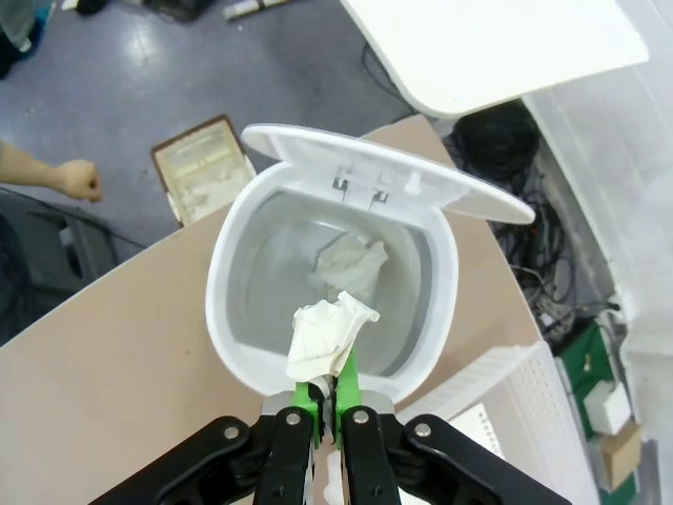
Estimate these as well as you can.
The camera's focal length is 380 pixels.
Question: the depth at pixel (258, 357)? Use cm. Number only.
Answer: 19.3

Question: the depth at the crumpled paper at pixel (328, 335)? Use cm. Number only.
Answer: 12.6

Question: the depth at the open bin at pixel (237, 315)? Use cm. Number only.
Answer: 20.7

